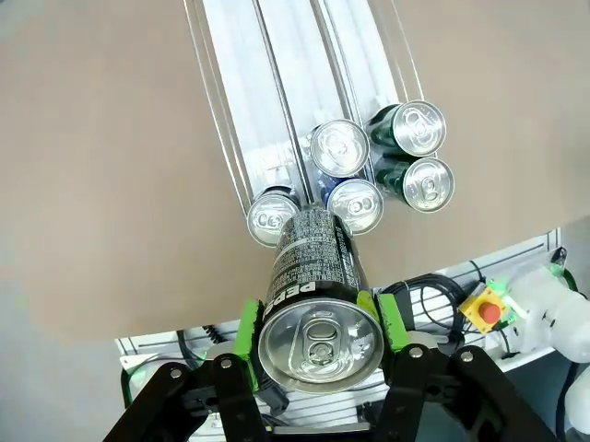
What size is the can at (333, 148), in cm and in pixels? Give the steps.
Actual size: about 5.1 cm
Edge pixels: (310, 151), (368, 145)
Size in pixels = sqrt((368 - 310)^2 + (151 - 145)^2) = 58 px
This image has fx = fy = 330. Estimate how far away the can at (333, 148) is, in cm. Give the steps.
Depth = focal length * actual size / size in pixels = 330 * 5.1 / 58 = 29.0 cm
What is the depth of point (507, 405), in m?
0.071
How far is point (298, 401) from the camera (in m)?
0.693
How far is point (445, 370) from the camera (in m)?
0.096
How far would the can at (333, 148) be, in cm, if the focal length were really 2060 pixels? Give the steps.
Depth = focal length * actual size / size in pixels = 2060 * 5.1 / 58 = 181.1 cm
